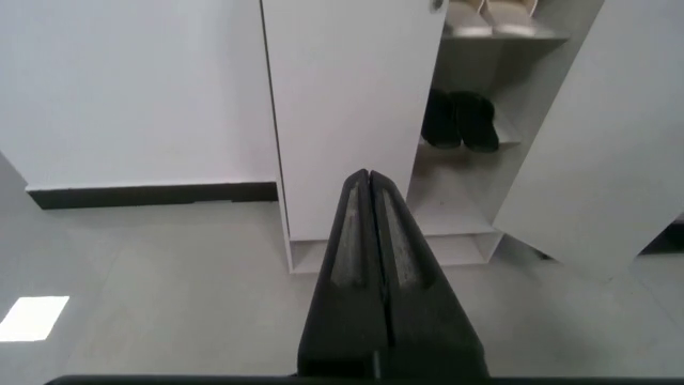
1. Give the depth of pixel (640,352) relative to the camera. (Unit: centimetres)
71.9 cm
2. whats closer to the camera pixel (364,125) or pixel (151,352)
pixel (364,125)
3. Let me know whether pixel (642,168) is farther from the camera than 40 cm. (Y/N)
Y
4. i need the depth for pixel (325,16)
(Unit: centimetres)
45.7 cm
5. Depth reading at pixel (171,164)? (Unit: centimetres)
84.0 cm
6. Compute the depth of pixel (144,157) in camera coordinates. (Unit: centimetres)
82.2 cm
